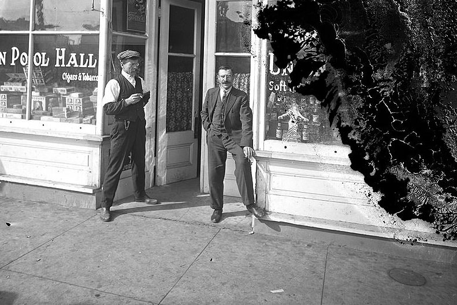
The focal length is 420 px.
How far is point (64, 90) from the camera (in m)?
5.277
